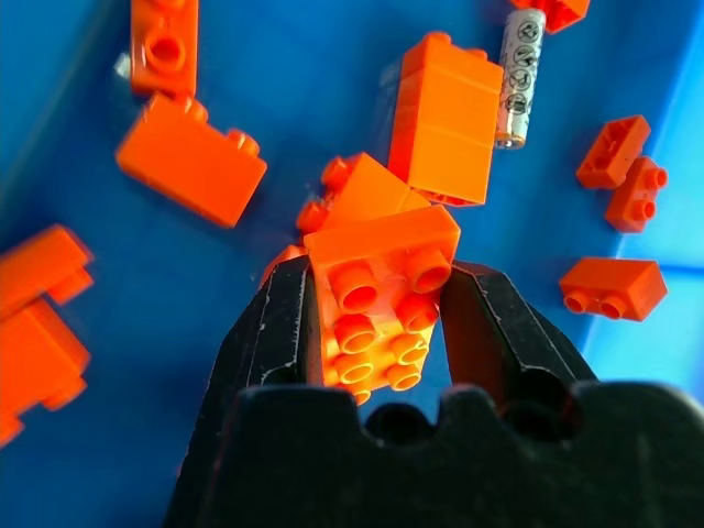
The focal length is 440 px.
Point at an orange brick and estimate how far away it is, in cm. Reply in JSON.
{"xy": [614, 288], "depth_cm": 15.8}
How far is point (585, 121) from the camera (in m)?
0.184
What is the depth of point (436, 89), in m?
0.127
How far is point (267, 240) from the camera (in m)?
0.128
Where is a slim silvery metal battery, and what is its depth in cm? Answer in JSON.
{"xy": [524, 32], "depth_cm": 15.0}
